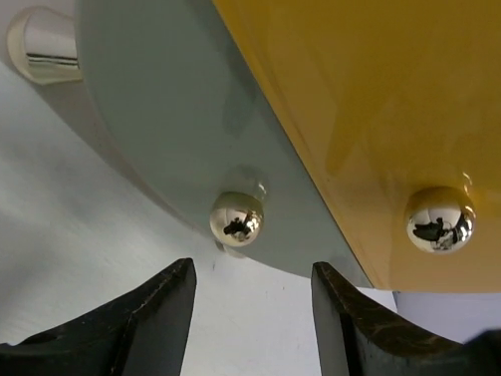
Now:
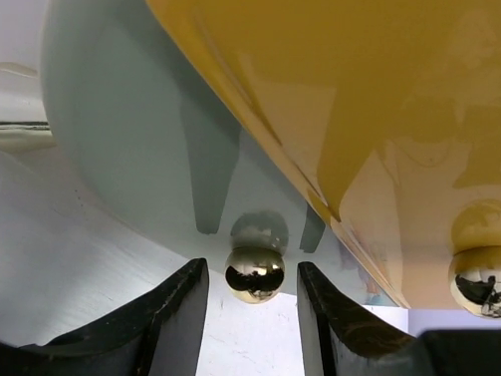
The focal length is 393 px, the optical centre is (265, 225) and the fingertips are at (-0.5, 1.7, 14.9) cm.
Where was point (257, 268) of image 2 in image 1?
[238, 213]
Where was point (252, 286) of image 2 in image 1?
[233, 229]
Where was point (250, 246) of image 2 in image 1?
[235, 192]
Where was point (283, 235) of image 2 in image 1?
[267, 185]
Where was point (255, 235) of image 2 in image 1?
[241, 183]
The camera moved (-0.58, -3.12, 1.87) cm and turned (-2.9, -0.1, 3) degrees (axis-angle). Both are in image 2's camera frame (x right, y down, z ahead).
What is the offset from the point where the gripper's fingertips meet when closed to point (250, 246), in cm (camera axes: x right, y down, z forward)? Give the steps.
Same point in image 1: (235, 192)
Lens distortion: small
Without the rotation = (235, 192) rotated by (2.9, 0.1, -3) degrees = (233, 173)
Parallax in y = 173 - 246 = -73 px
Pixels from centre = 173 - 225 = -52 px
Depth = (focal length × move down - pixels from centre × move ahead) / parallax = (393 × (-3.12) - (-52) × 1.87) / (-73) = (-1226.16 - (-97.24)) / (-73) = -1128.92 / (-73) = 15.5 cm
Right of the camera = (x - centre x) × depth / focal length = (250 - 265) × 15.5 / 393 = -0.6 cm
Down from the camera = (y - centre y) × depth / focal length = (246 - 225) × 15.5 / 393 = 0.8 cm
From the fingertips = (right, down, depth) - fingertips = (-0.6, 0.8, 15.5) - (-0.5, 1.7, 14.9) = (-0.1, -0.9, 0.6) cm
Would closing now pinch that exact spot? maybe
